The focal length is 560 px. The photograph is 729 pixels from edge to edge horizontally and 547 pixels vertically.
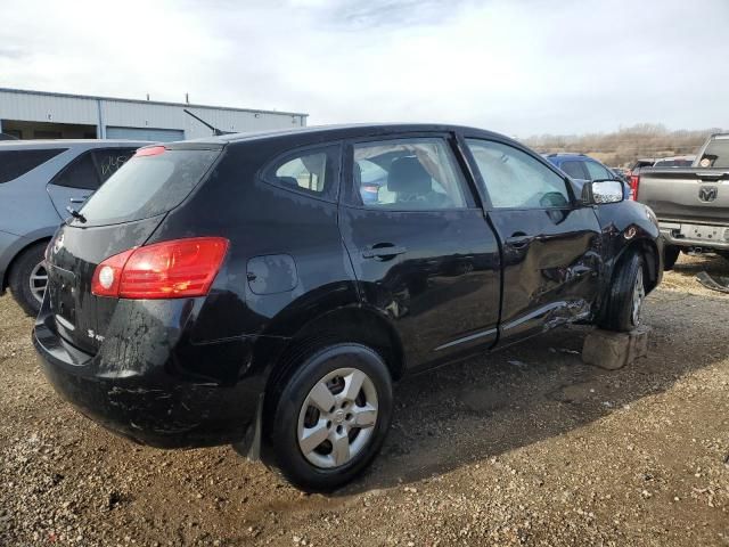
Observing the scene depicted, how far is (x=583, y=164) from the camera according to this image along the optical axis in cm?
1128

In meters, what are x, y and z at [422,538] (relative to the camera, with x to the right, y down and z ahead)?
(0.24, 1.12, 2.39)

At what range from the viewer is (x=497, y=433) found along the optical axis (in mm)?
3262

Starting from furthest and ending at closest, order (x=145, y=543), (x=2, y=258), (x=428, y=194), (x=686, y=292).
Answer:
1. (x=686, y=292)
2. (x=2, y=258)
3. (x=428, y=194)
4. (x=145, y=543)

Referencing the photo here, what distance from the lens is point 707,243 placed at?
7.02 meters

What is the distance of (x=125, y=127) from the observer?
31.2 m

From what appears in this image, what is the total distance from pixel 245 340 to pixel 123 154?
15.2 ft

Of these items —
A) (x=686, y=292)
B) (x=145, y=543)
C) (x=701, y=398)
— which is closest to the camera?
(x=145, y=543)

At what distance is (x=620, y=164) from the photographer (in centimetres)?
4278

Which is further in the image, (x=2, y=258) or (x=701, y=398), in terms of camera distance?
(x=2, y=258)

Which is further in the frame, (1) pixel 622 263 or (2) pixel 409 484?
(1) pixel 622 263

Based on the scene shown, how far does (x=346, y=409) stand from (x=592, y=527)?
1186 mm

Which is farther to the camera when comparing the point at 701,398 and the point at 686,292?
the point at 686,292

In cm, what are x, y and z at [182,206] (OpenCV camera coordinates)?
(-75, -27, 232)

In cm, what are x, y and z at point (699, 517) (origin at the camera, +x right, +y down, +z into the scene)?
(149, 109, 251)

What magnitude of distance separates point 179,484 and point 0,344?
2986mm

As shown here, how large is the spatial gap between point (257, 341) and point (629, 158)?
51819 millimetres

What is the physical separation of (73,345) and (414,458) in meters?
1.78

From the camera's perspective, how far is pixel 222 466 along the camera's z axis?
9.73ft

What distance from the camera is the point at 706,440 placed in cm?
317

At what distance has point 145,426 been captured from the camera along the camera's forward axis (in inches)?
89.4

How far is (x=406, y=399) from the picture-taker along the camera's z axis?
375cm

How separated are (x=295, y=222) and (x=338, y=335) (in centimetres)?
58
